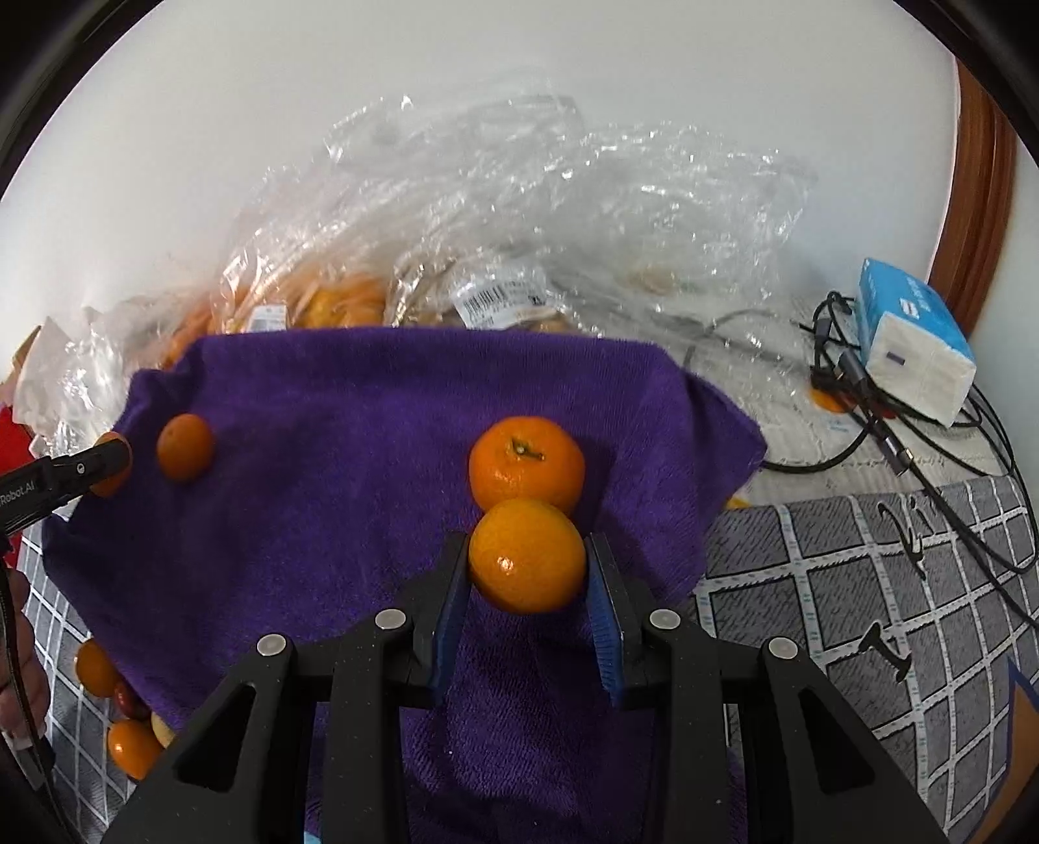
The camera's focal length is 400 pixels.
Operator: For the orange at pixel 525,549, the stationary target, which direction must the purple towel at pixel 333,491 be moved horizontally in the image?
A. right B. left
Robot: A.
Operator: does moving the orange at pixel 525,549 to the purple towel at pixel 333,491 mean bringing it closer to the camera or farther from the camera?
A. farther B. closer
Robot: A.
Operator: Quick check: is the orange at pixel 525,549 too wide for fingers that open to 6.1 cm?
A. No B. Yes
Robot: A.
